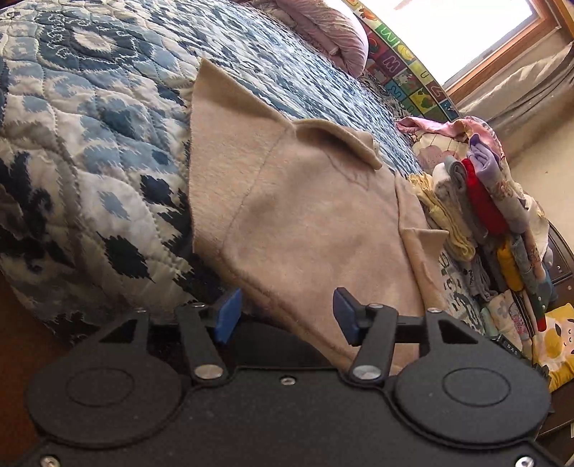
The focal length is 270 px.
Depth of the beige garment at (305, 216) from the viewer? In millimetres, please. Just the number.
242
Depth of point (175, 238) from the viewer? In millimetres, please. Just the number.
166
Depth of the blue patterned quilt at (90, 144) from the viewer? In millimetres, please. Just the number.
143
